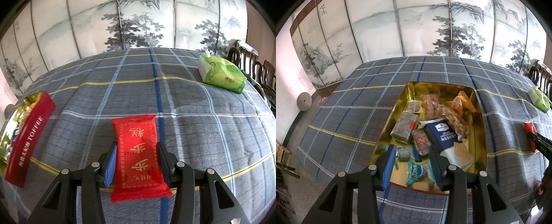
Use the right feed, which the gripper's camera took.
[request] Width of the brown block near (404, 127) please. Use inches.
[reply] 1.4 inches
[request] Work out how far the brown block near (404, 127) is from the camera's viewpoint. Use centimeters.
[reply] 20.1 centimeters
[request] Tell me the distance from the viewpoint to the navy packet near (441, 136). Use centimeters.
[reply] 17.7 centimeters
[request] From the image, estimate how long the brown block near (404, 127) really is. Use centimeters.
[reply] 6.4 centimeters
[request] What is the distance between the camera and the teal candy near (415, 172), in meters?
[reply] 0.150 meters
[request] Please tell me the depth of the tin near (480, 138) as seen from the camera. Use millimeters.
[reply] 162 millimeters
